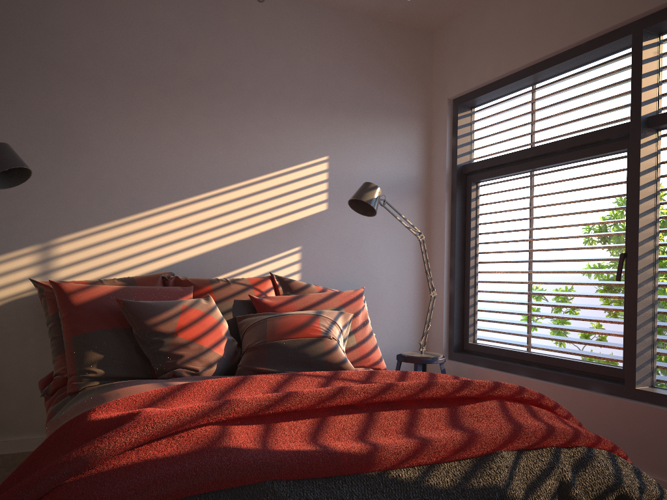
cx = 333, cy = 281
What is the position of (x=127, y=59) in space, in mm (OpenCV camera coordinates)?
(-1235, -1336, 3466)

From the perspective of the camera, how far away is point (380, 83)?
4236 millimetres

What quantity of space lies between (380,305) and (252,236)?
3.60ft

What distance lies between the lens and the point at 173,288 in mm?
3215

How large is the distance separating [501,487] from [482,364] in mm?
2262

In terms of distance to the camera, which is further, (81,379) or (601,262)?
(601,262)

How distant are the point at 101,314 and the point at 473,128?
292 cm

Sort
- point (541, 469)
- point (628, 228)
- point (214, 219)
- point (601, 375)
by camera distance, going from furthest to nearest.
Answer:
point (214, 219), point (601, 375), point (628, 228), point (541, 469)

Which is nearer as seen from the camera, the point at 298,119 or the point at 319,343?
the point at 319,343

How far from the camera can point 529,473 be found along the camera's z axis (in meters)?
1.89

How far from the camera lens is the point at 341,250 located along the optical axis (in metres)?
4.11

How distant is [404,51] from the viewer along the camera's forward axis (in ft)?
14.2

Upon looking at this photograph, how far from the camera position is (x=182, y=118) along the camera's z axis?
361cm

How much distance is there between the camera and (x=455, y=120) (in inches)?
168

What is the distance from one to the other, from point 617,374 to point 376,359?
4.26ft

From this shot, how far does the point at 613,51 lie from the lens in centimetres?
320

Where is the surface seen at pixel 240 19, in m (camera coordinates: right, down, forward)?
(-0.61, -1.71, 3.77)

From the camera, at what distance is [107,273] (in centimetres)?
343

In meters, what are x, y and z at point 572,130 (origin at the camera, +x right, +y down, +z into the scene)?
(1.43, -0.91, 3.45)

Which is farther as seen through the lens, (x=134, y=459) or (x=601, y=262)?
(x=601, y=262)

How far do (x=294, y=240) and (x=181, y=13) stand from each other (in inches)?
62.6

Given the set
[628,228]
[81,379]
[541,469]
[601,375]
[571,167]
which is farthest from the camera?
[571,167]

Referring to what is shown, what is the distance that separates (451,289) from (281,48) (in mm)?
2081
